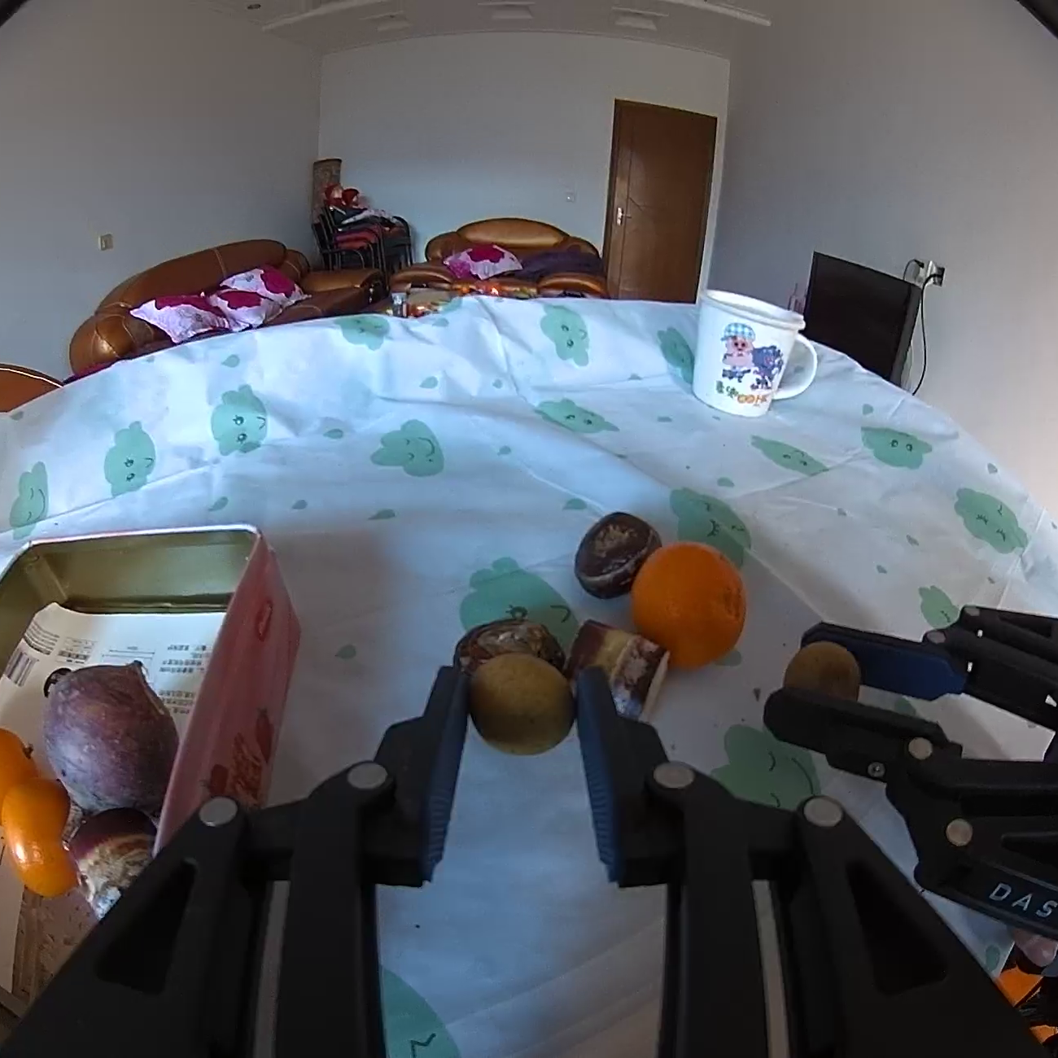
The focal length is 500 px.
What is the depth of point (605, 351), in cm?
42.2
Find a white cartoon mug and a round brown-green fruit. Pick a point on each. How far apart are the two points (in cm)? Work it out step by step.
White cartoon mug: at (754, 354), depth ≈ 35.3 cm
Round brown-green fruit: at (523, 710), depth ≈ 11.2 cm
Difference across the image ≈ 27.8 cm
Depth difference = 35.3 - 11.2 = 24.1 cm
Total distance = √(difference across the image² + depth difference²) = √(27.8² + 24.1²) = 36.8 cm
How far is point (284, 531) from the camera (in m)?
0.235
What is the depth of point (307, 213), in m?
3.260
